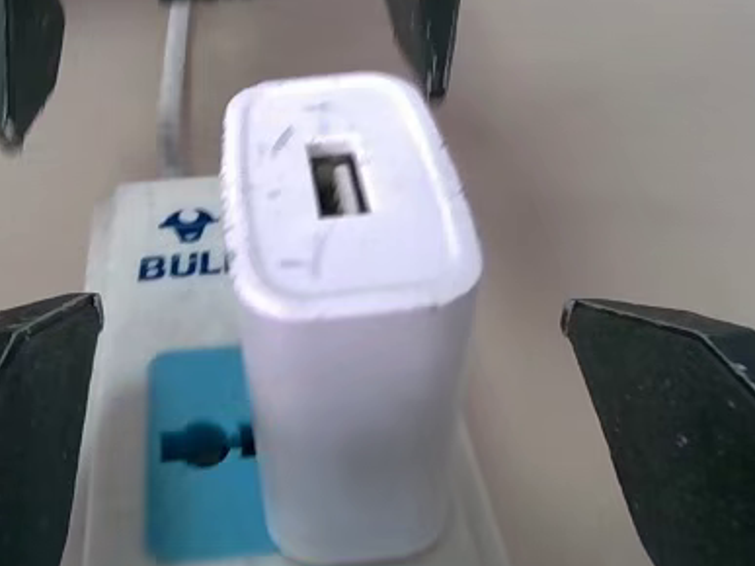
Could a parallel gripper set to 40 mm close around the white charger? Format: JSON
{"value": true}
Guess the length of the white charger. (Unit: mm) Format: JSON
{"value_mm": 64}
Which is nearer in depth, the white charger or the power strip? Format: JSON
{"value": "white charger"}
